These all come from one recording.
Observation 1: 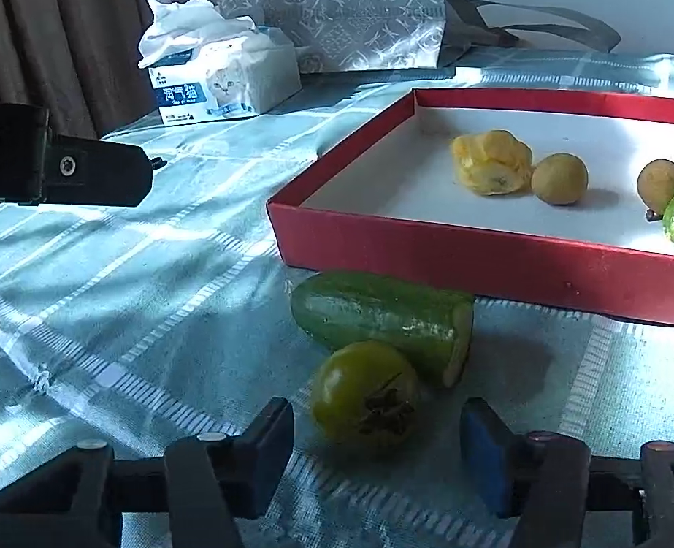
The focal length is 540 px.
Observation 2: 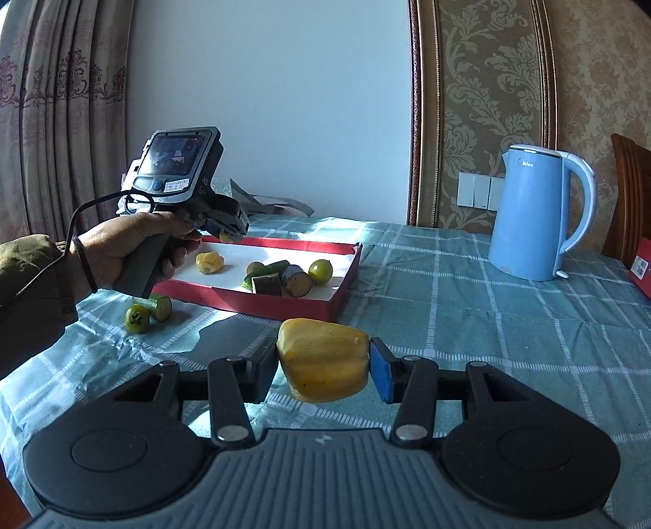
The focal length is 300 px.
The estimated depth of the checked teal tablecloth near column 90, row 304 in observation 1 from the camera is 27.5 cm.
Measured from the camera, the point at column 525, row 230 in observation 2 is 43.2 cm away.
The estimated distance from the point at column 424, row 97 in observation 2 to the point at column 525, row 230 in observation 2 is 44.0 cm.
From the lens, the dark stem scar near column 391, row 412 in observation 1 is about 15.0 cm away.
